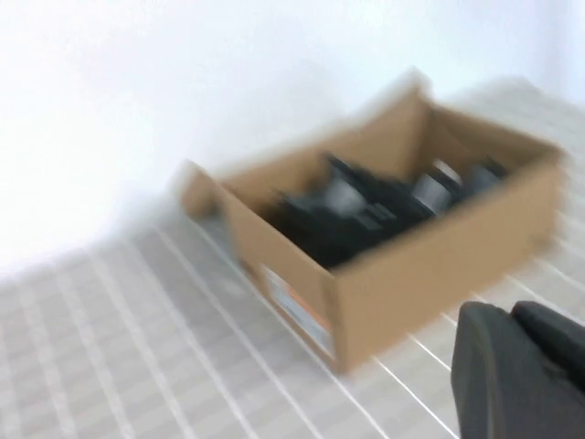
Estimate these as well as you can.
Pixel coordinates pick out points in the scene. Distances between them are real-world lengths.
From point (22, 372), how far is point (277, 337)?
277 mm.
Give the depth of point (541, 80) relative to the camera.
1045 mm.
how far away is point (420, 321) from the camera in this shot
549 mm.
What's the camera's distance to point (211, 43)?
706 mm.
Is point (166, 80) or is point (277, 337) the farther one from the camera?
Point (166, 80).
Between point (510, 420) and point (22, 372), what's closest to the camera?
Point (510, 420).
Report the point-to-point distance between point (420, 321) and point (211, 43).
430 mm.
